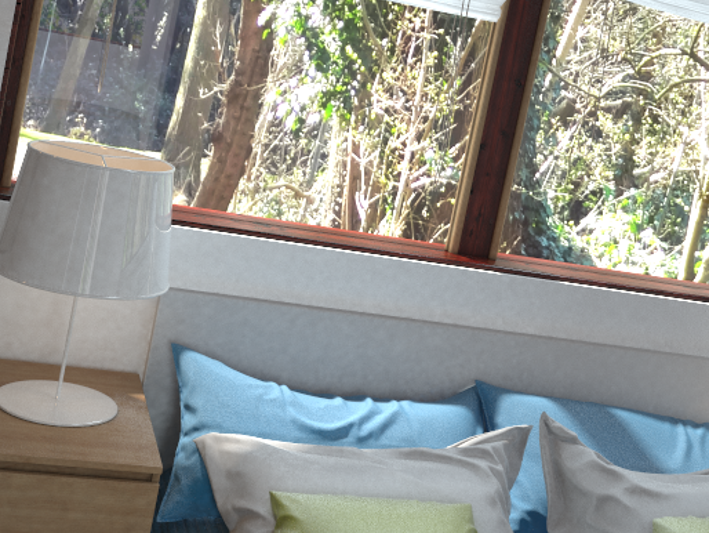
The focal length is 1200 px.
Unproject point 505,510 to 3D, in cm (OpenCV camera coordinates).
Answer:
(36, 57, 294)

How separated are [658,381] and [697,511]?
634 mm

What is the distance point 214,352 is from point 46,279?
2.31 feet

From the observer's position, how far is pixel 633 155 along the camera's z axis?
3.58 meters

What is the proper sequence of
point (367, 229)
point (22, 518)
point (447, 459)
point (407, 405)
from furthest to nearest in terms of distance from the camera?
point (367, 229) > point (407, 405) > point (447, 459) > point (22, 518)

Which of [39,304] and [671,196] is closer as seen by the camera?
[39,304]

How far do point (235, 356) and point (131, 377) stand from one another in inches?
10.7

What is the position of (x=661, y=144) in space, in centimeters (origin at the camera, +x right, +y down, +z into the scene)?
(93, -37, 359)

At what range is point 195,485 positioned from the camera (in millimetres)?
2892

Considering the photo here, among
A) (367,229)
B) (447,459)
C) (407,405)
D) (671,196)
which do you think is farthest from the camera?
(671,196)

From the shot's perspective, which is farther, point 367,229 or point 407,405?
point 367,229

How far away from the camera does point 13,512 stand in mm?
2547

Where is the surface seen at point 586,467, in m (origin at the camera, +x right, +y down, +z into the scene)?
(0.57, 0.49, 3.02)

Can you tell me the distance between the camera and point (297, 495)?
2699 millimetres

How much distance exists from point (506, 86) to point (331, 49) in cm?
53

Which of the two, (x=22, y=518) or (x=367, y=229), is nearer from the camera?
(x=22, y=518)

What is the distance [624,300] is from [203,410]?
4.26 feet

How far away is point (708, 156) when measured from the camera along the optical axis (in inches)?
143

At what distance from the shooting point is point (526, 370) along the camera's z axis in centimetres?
345

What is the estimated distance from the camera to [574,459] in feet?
9.96

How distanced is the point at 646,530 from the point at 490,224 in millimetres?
987

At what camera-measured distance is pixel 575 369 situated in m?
3.49

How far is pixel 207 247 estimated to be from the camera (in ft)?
10.4
